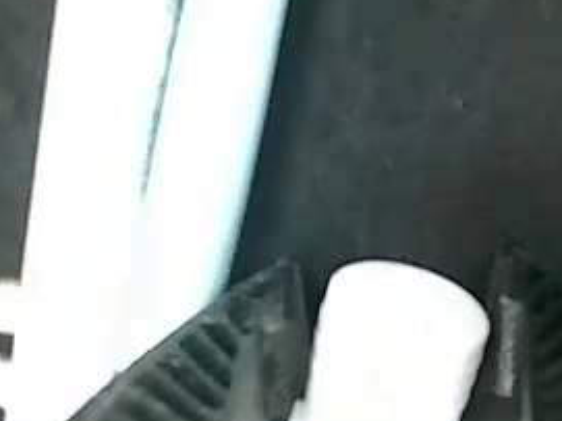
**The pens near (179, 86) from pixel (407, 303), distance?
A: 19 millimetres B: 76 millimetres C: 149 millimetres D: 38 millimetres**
D: 38 millimetres

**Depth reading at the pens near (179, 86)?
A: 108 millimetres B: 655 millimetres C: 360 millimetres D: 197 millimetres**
A: 108 millimetres

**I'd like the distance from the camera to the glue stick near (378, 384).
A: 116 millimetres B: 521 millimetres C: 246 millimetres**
A: 116 millimetres

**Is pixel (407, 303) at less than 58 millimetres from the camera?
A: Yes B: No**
B: No

